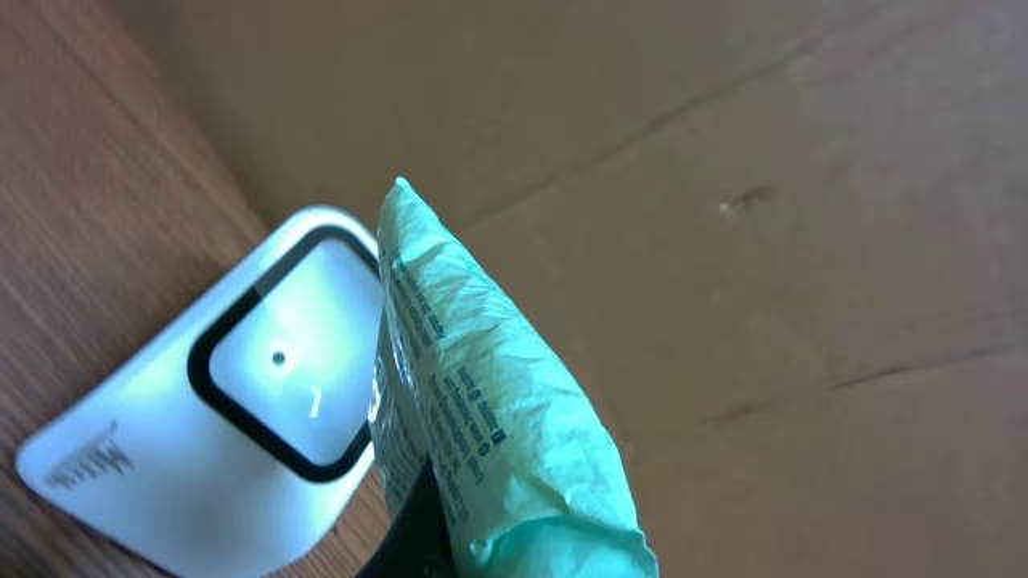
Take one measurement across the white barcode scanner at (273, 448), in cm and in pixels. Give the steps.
Actual span ≈ 8.5 cm
Edges: (169, 325), (335, 521)
Apparent span = √((335 - 169)² + (521 - 325)²) = 257 px
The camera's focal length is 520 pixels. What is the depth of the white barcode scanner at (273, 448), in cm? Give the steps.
Distance = focal length · actual span / apparent span = 520 · 8.5 / 257 = 17.2 cm
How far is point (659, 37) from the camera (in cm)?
20.0
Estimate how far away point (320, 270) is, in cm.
19.6
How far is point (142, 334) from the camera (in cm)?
21.5
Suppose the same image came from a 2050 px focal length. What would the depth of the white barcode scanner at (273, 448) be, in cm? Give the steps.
Distance = focal length · actual span / apparent span = 2050 · 8.5 / 257 = 67.8 cm
